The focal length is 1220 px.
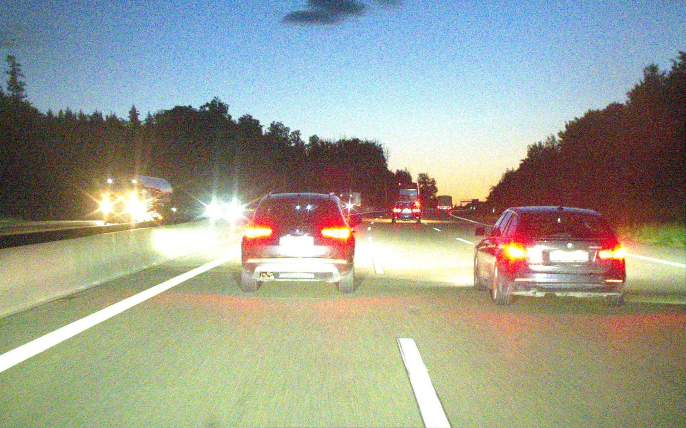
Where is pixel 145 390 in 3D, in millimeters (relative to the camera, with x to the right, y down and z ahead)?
(-1524, 1407, 9589)

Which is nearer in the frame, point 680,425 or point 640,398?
point 680,425

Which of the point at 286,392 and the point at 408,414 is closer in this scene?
the point at 408,414

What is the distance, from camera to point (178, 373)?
10.5 meters

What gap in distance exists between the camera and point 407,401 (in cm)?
926

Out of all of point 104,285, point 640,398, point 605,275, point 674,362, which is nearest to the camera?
point 640,398

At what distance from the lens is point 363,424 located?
8288mm

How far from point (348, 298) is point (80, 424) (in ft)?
32.7

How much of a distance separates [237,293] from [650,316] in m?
6.44

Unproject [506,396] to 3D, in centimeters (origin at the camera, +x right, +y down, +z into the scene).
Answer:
(129, 145, 954)

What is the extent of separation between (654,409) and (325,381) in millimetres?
2707

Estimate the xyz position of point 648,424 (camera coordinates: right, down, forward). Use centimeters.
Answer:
(212, 147, 843)

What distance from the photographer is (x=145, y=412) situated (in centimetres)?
868

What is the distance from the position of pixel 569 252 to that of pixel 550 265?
28cm

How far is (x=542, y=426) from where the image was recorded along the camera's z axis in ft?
27.1

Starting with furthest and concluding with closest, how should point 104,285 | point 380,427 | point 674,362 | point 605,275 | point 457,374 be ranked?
point 104,285 > point 605,275 > point 674,362 > point 457,374 > point 380,427

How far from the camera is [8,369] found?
10586mm

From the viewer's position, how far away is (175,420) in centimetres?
835

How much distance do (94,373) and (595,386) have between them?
421 cm

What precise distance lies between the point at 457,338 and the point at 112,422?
5.83 meters

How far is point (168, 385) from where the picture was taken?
9848 millimetres

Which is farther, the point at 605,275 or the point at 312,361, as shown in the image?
the point at 605,275

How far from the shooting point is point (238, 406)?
8981 millimetres
